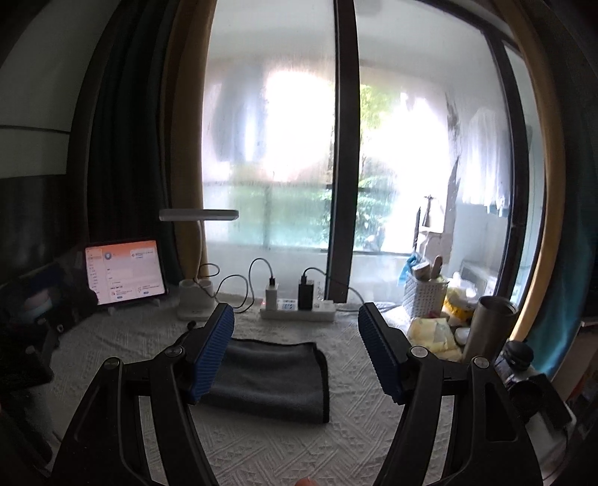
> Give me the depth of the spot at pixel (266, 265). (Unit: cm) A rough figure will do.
~77 cm
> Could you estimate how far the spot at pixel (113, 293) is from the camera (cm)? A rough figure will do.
~46 cm
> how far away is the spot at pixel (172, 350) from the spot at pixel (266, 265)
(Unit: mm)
~703 mm
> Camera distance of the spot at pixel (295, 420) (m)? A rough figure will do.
~0.26 m
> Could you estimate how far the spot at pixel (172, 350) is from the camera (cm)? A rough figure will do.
~7 cm
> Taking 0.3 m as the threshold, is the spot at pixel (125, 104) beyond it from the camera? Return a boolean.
True
